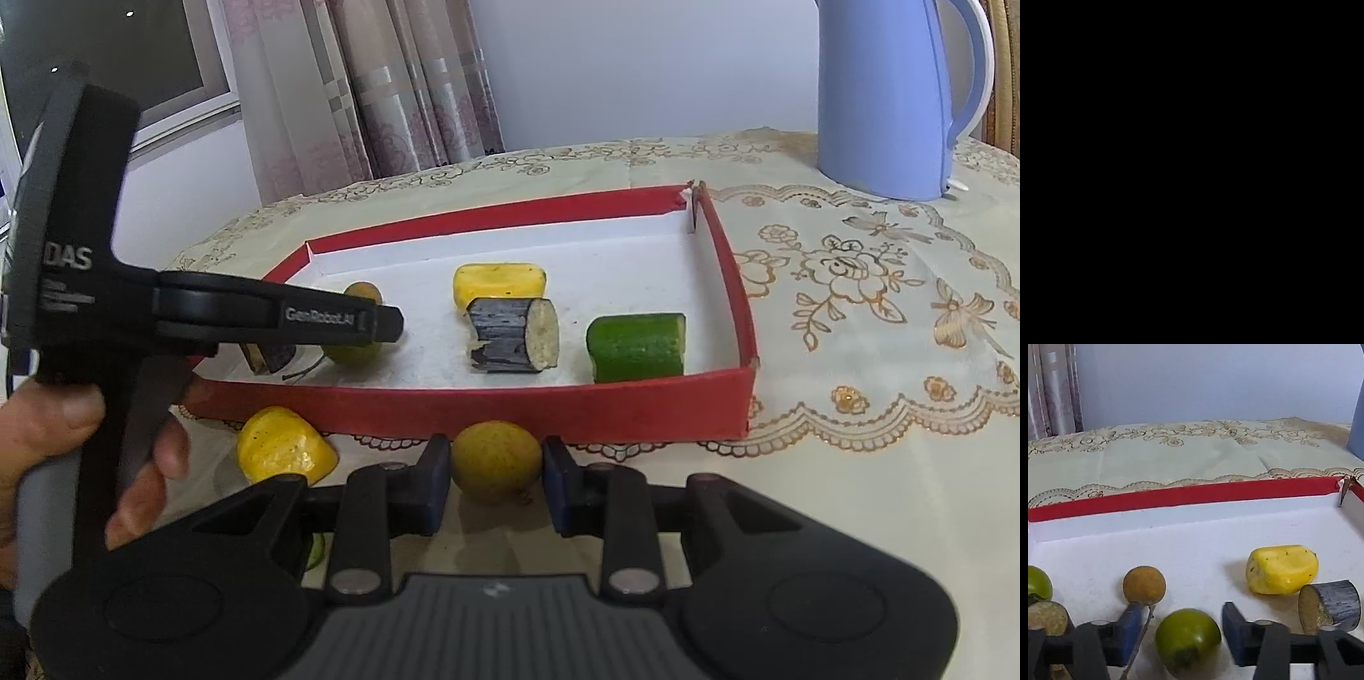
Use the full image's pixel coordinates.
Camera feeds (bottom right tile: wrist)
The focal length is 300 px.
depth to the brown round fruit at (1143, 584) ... 17.9 cm
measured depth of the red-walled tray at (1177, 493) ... 25.0 cm
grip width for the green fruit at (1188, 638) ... 3.2 cm
